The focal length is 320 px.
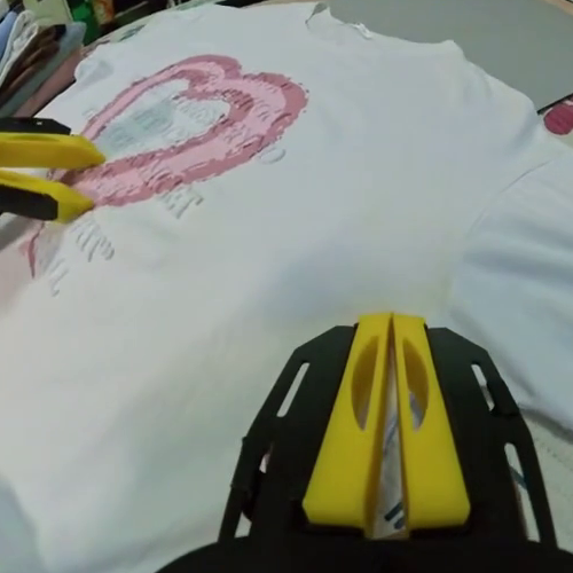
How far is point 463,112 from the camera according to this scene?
0.363 m

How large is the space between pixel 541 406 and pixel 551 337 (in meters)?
0.069

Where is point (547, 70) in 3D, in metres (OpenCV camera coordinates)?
(0.488, -0.486, 0.443)

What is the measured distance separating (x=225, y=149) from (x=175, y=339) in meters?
0.233

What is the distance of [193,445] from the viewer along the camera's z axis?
23.9cm

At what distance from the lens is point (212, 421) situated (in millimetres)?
245

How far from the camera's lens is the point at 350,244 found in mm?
291

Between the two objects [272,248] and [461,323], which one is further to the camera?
[272,248]

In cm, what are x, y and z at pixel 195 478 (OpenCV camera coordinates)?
(-8.1, 14.4, 22.8)

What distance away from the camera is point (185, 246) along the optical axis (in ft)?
1.063

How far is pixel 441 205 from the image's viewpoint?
0.969ft

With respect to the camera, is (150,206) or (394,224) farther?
(150,206)

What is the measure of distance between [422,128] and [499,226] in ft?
0.541

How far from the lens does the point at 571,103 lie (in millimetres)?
391

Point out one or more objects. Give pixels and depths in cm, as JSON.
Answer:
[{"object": "sleeve", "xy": [563, 318], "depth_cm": 22.4}]

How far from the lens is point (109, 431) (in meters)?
0.256

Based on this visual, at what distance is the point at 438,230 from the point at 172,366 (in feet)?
0.883
